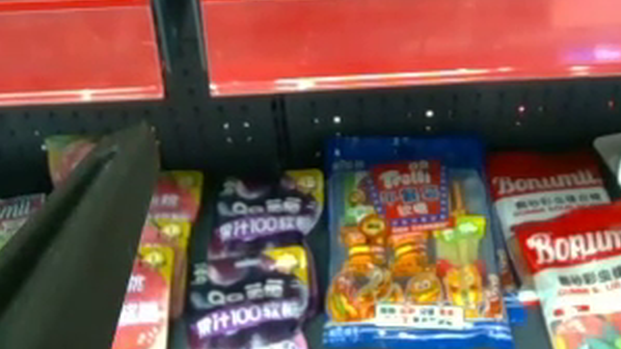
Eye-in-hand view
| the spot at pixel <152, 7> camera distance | 25.3 cm. |
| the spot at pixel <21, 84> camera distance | 26.4 cm. |
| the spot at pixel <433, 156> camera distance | 67.5 cm. |
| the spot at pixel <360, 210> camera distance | 63.3 cm. |
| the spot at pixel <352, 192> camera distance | 64.9 cm. |
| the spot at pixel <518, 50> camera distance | 25.0 cm. |
